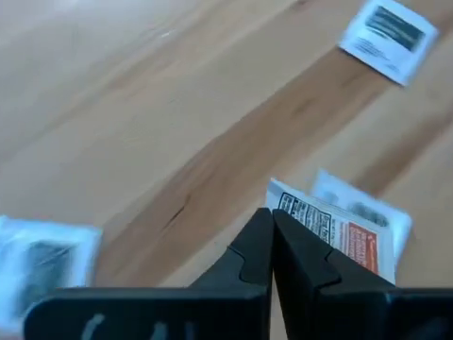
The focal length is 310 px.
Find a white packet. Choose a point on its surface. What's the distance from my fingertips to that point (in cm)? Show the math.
Where the fingertips would meet: at (275, 225), depth: about 11.0 cm
White packet: at (362, 240), depth: about 17.5 cm
Forward = object depth - fingertip depth = 17.5 - 11.0 = 6.5 cm
Right of the fingertips: about 5.6 cm
Down from the fingertips: about 2.0 cm
Straight-line distance = sqrt(forward^2 + right^2 + down^2) = sqrt(6.5^2 + 5.6^2 + 2.0^2) = 8.8 cm
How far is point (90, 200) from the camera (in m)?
0.17
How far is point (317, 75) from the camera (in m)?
0.21
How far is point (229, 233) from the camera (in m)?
0.17
